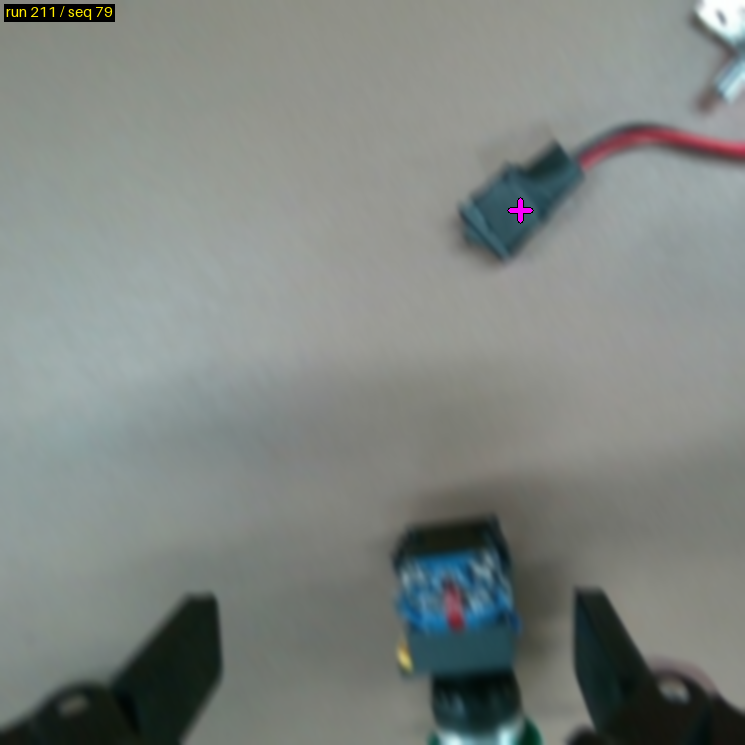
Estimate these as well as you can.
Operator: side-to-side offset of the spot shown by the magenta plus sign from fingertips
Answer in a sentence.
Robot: Measured left/right from the fingertips, the spot shown by the magenta plus sign sits 3.5cm to the right.
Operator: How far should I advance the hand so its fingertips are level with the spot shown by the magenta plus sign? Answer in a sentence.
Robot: To be level with the spot shown by the magenta plus sign, the gripper must still advance 2.2cm.
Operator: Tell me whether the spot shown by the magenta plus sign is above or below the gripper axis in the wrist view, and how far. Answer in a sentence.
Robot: According to the wrist camera, the spot shown by the magenta plus sign sits relative to the claw's center line at 11.0cm up.
